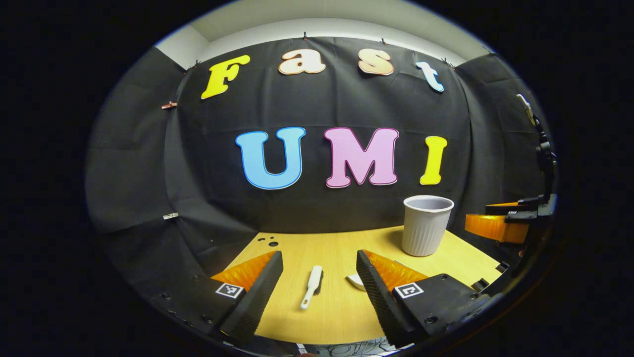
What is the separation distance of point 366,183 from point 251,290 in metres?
0.72

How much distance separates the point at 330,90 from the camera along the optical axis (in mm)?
623

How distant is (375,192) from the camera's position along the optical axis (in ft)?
2.45

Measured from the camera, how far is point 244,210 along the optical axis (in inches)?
30.39

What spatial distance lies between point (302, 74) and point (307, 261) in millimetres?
969

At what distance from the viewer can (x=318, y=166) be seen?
0.72 meters

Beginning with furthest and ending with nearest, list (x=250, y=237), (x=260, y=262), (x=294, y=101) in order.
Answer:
(x=250, y=237) → (x=294, y=101) → (x=260, y=262)

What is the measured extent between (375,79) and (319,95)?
304 mm

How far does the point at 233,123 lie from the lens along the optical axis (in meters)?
0.66

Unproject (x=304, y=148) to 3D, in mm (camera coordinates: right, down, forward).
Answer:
(-56, -166, 697)

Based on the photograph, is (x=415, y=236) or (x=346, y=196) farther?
(x=346, y=196)

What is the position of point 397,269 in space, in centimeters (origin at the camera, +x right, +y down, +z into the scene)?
(6.5, 8.0, 9.6)

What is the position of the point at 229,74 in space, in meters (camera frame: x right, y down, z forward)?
(-0.492, -0.676, 0.589)

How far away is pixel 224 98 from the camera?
2.054 ft

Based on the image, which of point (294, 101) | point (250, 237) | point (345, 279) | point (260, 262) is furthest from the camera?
point (250, 237)

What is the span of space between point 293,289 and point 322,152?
63.7 centimetres

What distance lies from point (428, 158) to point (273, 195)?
2.726 ft

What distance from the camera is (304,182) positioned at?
29.06 inches

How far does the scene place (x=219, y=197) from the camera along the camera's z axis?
74.4cm

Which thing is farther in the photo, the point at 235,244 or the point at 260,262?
the point at 235,244

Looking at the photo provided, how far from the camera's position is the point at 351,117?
65.8 centimetres

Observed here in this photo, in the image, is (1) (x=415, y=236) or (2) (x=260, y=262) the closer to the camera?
(2) (x=260, y=262)

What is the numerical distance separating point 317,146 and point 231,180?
1.550ft
